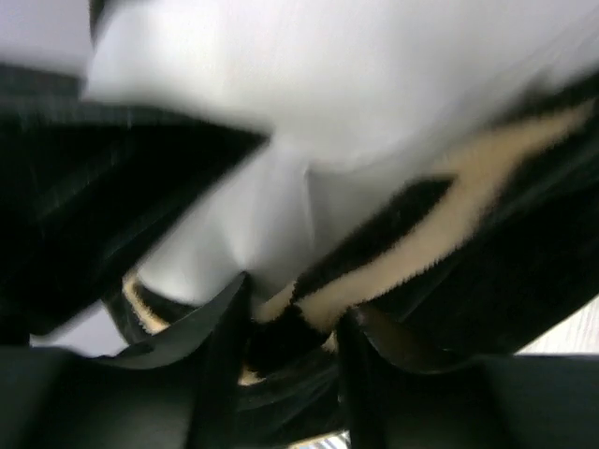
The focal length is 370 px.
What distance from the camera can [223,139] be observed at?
0.103m

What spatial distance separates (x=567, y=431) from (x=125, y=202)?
0.103 m

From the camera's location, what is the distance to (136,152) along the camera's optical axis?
95mm

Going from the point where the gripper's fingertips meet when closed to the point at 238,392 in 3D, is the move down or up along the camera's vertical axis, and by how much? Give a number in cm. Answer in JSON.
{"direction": "down", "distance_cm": 3.4}

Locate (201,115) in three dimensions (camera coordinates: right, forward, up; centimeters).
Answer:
(-2.7, 9.9, 3.0)

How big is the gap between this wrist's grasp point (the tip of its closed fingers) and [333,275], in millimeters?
36

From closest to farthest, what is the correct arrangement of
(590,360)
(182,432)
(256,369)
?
(590,360), (182,432), (256,369)

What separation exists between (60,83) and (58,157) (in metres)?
0.022

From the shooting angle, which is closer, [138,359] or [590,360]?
[590,360]

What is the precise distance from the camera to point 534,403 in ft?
0.104

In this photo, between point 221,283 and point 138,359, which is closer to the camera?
point 138,359

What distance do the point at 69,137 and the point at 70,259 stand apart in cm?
3.6

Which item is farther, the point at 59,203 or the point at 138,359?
the point at 59,203

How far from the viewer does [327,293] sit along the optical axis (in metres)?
0.118

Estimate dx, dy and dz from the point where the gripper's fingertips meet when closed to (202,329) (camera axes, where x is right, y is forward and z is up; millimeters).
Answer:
(-20, -61, -5)

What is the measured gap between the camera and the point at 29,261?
0.320ft

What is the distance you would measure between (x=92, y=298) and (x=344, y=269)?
0.253 ft

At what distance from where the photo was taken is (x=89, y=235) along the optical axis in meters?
0.102

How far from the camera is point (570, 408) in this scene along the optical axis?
0.031 meters

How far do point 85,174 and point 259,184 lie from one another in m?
0.055

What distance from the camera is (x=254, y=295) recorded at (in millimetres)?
140

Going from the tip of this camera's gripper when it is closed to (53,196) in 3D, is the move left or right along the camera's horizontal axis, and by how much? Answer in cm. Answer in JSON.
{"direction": "left", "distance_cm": 5.8}

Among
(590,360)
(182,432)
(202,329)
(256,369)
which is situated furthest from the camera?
(256,369)

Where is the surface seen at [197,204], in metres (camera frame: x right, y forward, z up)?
(-0.031, 0.112, 0.007)

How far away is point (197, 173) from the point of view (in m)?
0.106

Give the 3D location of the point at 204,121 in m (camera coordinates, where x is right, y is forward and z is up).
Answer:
(-0.025, 0.098, 0.029)

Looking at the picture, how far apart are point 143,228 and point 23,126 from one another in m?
0.039
